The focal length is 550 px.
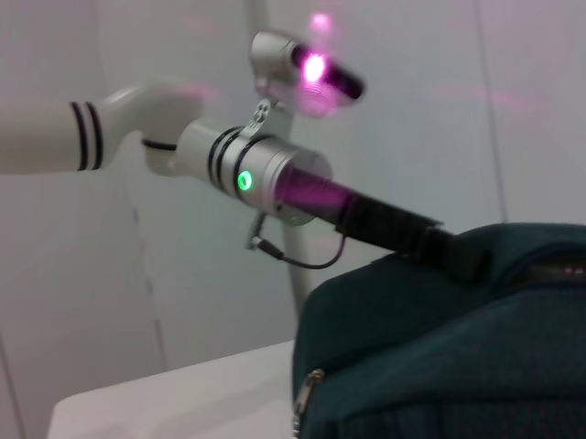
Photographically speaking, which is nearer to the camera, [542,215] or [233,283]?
[542,215]

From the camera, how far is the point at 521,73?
23.25 inches

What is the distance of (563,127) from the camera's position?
559 mm

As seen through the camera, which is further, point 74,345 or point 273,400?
point 74,345

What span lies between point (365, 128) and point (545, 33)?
14.68 inches

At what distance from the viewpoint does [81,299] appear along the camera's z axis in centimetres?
113.3

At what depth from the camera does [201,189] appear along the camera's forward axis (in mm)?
1150

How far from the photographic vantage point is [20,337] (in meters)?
1.111

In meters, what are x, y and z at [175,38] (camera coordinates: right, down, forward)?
(-0.238, -0.350, 1.073)

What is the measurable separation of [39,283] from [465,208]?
83.4 cm

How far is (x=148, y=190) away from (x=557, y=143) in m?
0.789

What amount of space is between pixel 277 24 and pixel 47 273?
67.1 centimetres

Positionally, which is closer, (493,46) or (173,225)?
(493,46)

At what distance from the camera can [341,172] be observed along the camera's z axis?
101.0 centimetres

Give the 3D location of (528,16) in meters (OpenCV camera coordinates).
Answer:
(0.232, -0.206, 0.566)

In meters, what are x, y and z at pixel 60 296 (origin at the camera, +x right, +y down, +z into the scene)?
(-0.477, 0.153, 1.121)

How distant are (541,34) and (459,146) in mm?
180

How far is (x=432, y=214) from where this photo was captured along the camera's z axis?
2.595 feet

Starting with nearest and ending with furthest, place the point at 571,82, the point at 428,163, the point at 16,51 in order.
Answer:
the point at 571,82
the point at 428,163
the point at 16,51

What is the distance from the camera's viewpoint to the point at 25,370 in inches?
44.20

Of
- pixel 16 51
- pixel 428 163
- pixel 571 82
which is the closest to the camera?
pixel 571 82

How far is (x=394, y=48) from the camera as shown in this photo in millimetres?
780

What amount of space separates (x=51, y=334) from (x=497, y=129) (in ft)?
3.072
